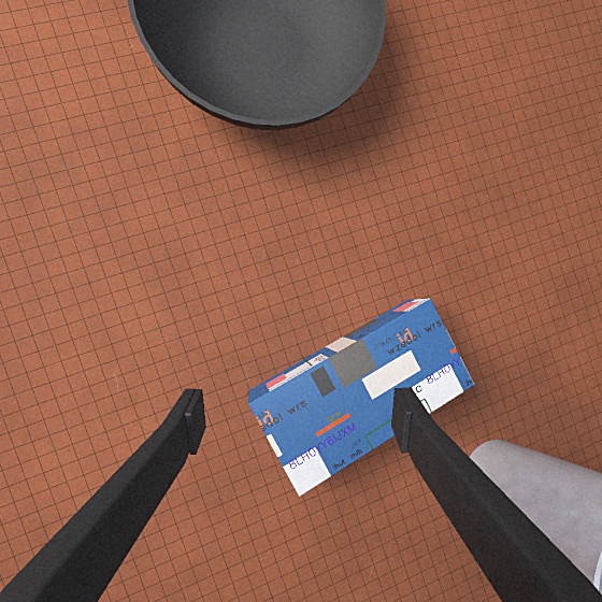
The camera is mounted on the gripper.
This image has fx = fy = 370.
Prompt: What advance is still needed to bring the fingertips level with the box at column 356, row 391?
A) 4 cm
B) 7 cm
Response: B

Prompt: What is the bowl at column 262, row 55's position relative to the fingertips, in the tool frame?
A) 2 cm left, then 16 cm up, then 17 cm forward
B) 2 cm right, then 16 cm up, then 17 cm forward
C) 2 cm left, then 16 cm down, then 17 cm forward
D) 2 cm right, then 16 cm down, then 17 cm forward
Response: A

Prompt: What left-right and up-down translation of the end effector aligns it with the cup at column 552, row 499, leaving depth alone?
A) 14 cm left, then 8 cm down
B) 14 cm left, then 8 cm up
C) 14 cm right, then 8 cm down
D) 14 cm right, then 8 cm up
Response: C

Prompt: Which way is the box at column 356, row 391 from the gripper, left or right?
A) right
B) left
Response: A

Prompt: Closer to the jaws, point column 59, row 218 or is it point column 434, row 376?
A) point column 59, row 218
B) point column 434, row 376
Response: B

